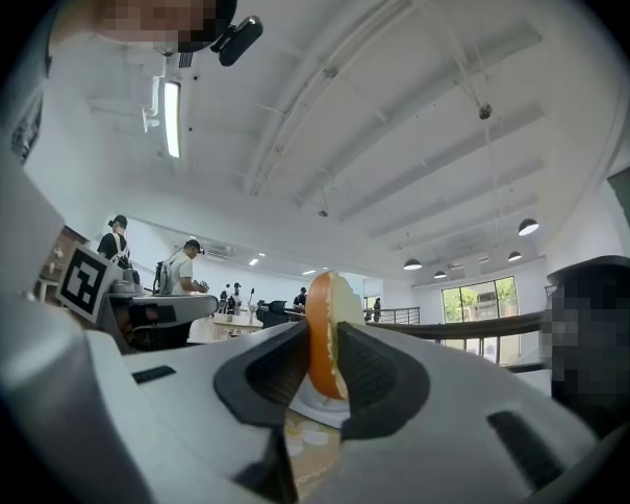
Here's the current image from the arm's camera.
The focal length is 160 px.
Question: What's the camera depth reading for the surface at [200, 185]?
Answer: roughly 9.8 ft

Question: What's the camera depth reading for the surface at [249, 230]?
Answer: roughly 11.4 ft

Question: What's the camera depth reading for the surface at [215, 205]?
Answer: roughly 10.3 ft

Question: What's the camera depth reading for the surface at [224, 165]?
Answer: roughly 8.9 ft

Question: What's the camera depth reading for the surface at [280, 160]?
Answer: roughly 9.1 ft

